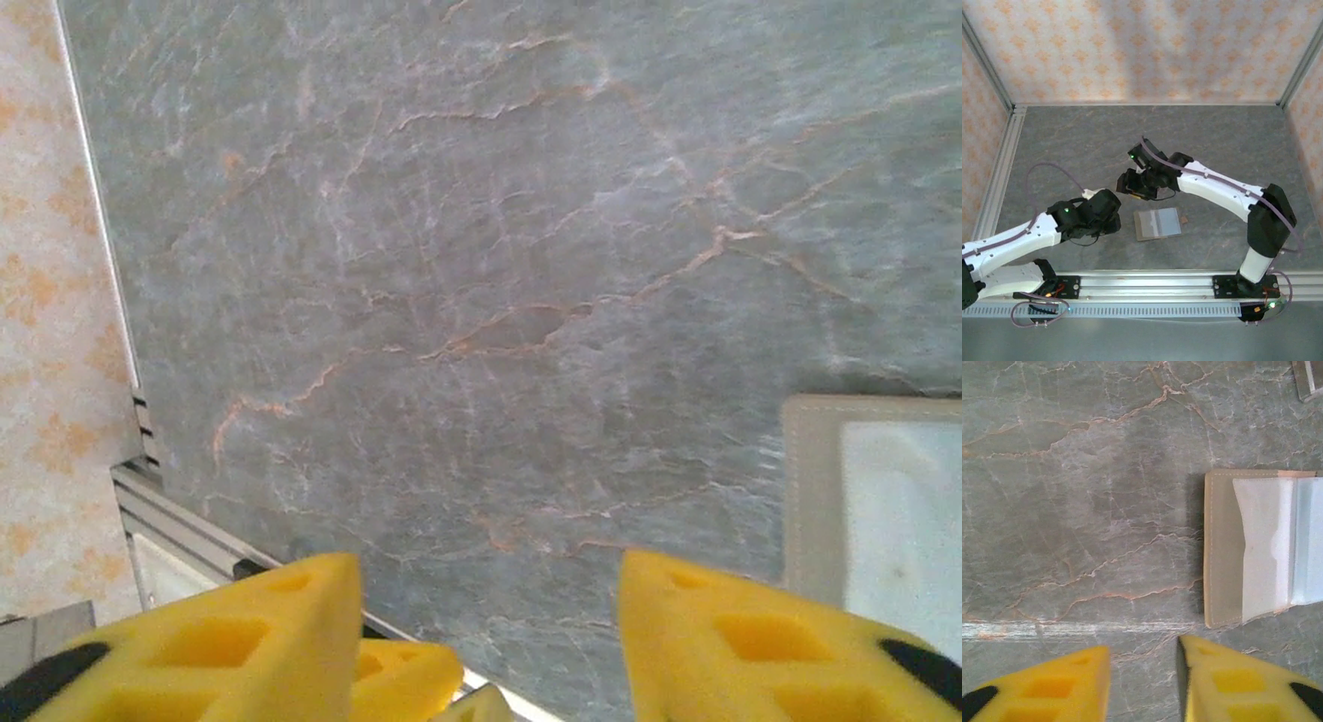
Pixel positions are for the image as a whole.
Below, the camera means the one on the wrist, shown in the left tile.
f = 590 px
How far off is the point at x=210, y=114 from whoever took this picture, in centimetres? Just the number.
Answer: 33
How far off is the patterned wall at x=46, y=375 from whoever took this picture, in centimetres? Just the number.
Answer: 51
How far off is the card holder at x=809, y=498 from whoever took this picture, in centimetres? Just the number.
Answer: 19
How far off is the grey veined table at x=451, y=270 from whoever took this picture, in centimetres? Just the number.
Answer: 26
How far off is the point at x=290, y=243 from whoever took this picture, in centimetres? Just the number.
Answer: 32
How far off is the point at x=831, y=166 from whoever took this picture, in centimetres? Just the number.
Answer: 17
